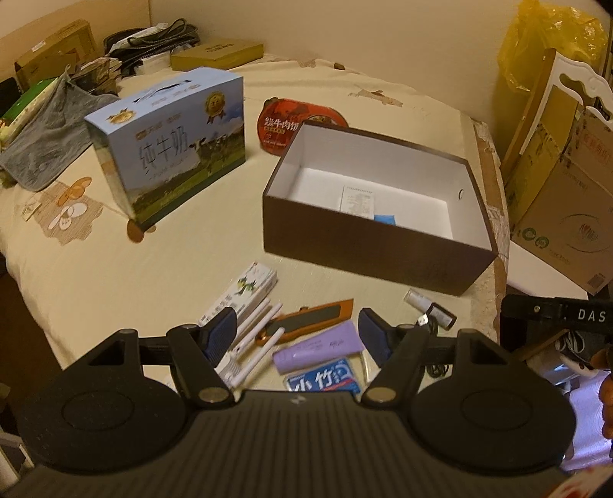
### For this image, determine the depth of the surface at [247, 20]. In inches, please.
42.5

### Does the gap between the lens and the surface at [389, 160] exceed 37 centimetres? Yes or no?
yes

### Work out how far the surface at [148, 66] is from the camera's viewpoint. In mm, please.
1007

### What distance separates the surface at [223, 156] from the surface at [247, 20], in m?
1.085

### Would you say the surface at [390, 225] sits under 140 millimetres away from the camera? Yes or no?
no

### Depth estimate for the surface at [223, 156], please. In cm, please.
53.4

